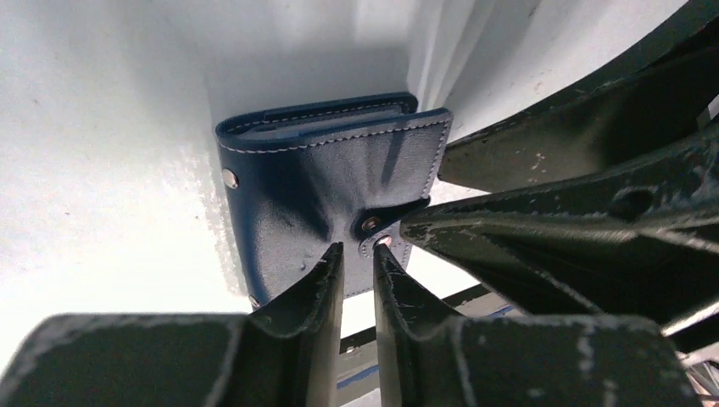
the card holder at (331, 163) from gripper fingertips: 0.046 metres
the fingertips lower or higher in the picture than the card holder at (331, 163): lower
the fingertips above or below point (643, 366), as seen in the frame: above
